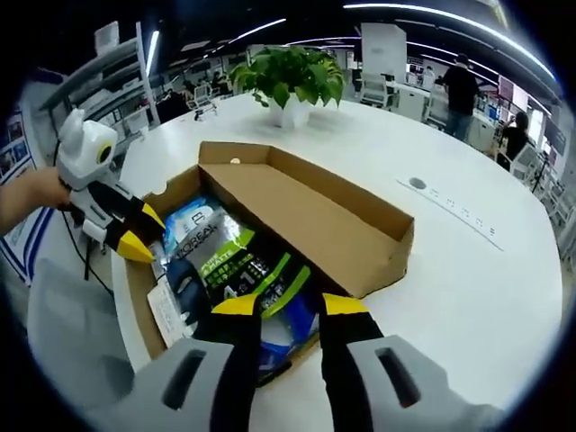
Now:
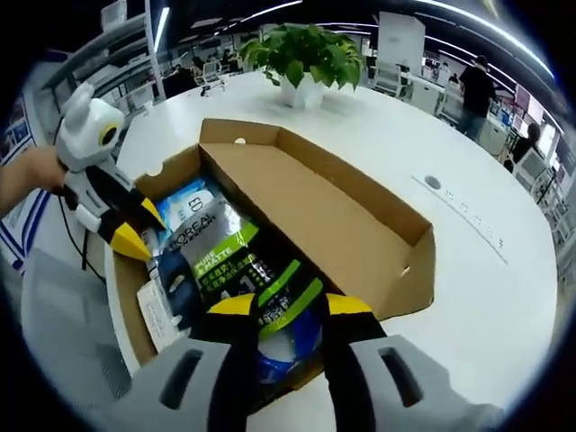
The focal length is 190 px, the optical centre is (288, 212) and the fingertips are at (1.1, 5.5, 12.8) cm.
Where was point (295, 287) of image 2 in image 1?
[288, 276]
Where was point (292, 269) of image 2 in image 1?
[284, 261]
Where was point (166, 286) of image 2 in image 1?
[174, 288]
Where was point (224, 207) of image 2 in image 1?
[224, 218]
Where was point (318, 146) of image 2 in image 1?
[305, 161]
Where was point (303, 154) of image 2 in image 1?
[293, 169]
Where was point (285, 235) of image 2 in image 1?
[279, 235]
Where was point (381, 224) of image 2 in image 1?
[367, 225]
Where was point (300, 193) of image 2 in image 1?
[290, 202]
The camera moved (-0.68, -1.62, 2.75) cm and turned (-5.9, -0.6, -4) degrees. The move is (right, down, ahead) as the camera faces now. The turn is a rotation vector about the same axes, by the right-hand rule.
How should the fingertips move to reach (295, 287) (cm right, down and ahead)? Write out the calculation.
Same point in image 1: (288, 276)
Lens distortion: small
Without the rotation = (288, 276) rotated by (5.9, 0.6, 4) degrees = (286, 255)
Disparity in y = 255 - 287 = -32 px
Pixels from centre = 255 - 212 = 43 px
Depth = (focal length * move down - pixels from centre * move ahead) / disparity = (190 * (-1.62) - 43 * 2.75) / (-32) = (-307.8 - 118.25) / (-32) = -426.05 / (-32) = 13.3 cm
Right of the camera ≈ 0.5 cm
Down from the camera ≈ 5.5 cm
Offset = (right, down, depth) - fingertips = (0.5, 5.5, 13.3) - (1.1, 5.5, 12.8) = (-0.6, 0.0, 0.5) cm
If I closed now, would that point be between the fingertips? maybe
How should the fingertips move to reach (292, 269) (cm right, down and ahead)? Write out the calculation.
Same point in image 1: (284, 261)
Lens distortion: small
Without the rotation = (284, 261) rotated by (5.9, 0.6, 4) degrees = (283, 240)
Disparity in y = 240 - 269 = -29 px
Pixels from centre = 240 - 212 = 28 px
Depth = (focal length * move down - pixels from centre * move ahead) / disparity = (190 * (-1.62) - 28 * 2.75) / (-29) = (-307.8 - 77) / (-29) = -384.8 / (-29) = 13.3 cm
Right of the camera = (x - centre x) * depth / focal length = (292 - 288) * 13.3 / 190 = 0.3 cm
Down from the camera = (y - centre y) * depth / focal length = (269 - 212) * 13.3 / 190 = 4.0 cm
Offset = (right, down, depth) - fingertips = (0.3, 4.0, 13.3) - (1.1, 5.5, 12.8) = (-0.8, -1.5, 0.5) cm
If I closed now, would that point be between the fingertips? maybe
